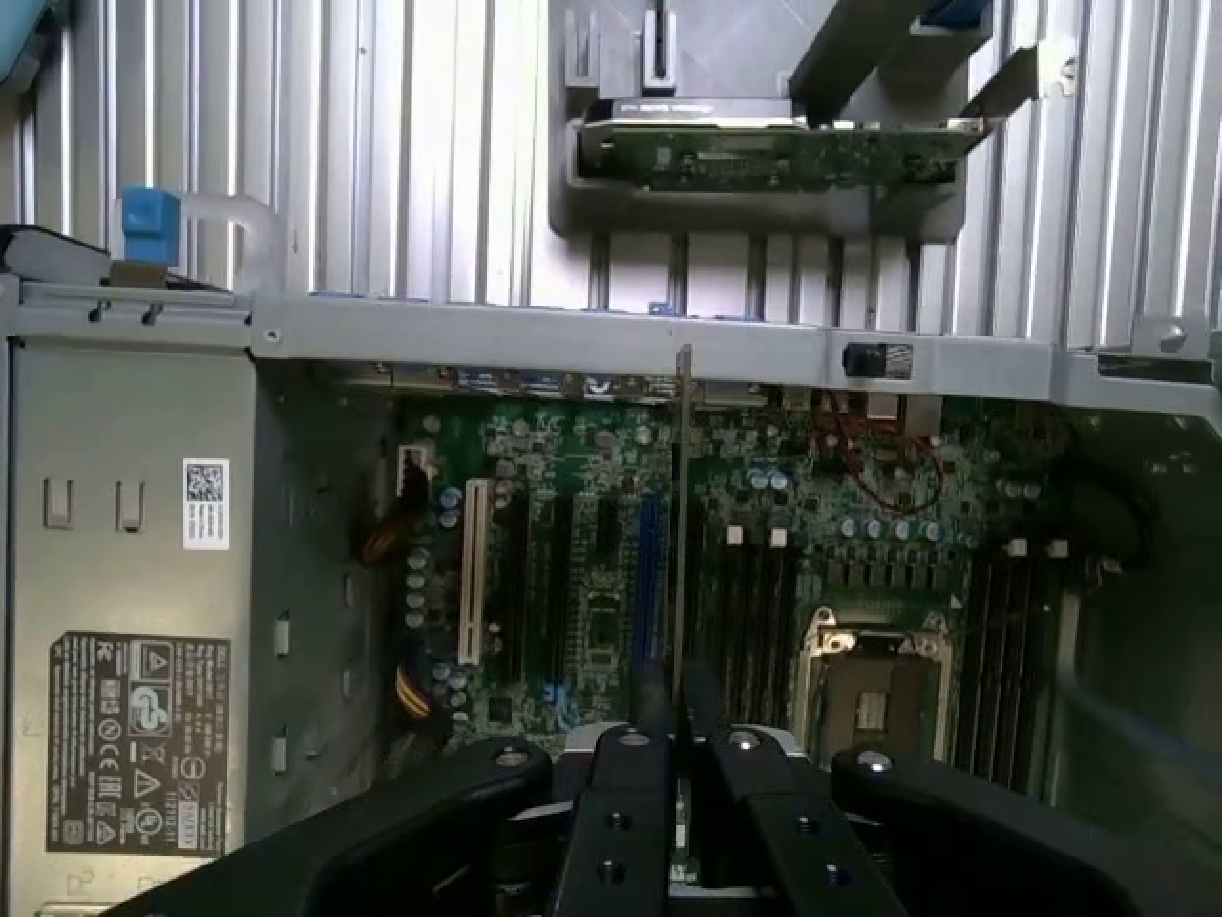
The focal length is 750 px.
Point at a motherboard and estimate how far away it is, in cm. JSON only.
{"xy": [842, 520], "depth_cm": 36.0}
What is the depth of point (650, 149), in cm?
31.0
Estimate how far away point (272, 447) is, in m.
0.223
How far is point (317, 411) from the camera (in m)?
0.258
